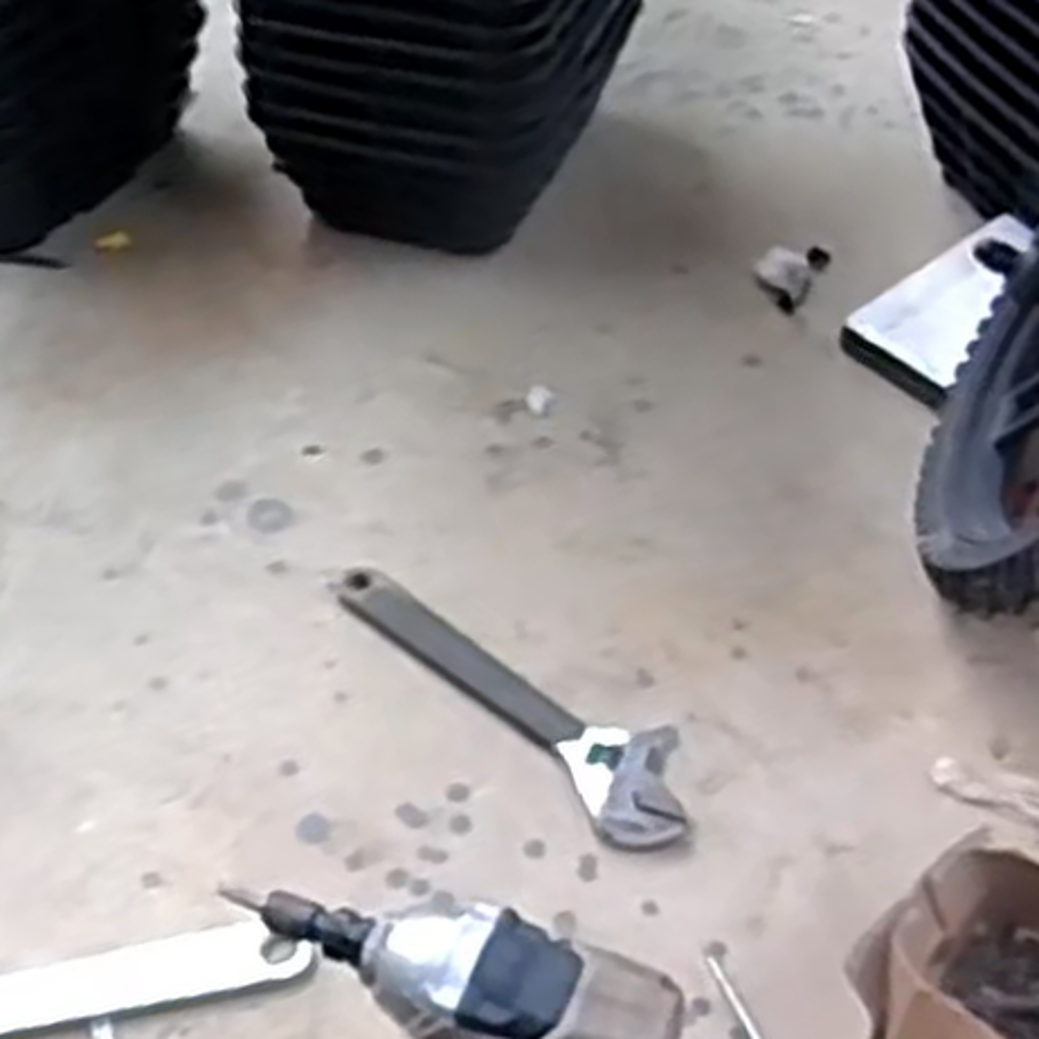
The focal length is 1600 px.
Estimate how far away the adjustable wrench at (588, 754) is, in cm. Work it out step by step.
Edge pixels: (370, 569), (679, 846)
True size parallel to the image plane ≈ 27.1 cm
Size in the image = √((679 − 370)² + (846 − 569)²) = 415 px
Distance = focal length × true size ÷ size in the image = 1600 × 27.1 ÷ 415 = 104.5 cm
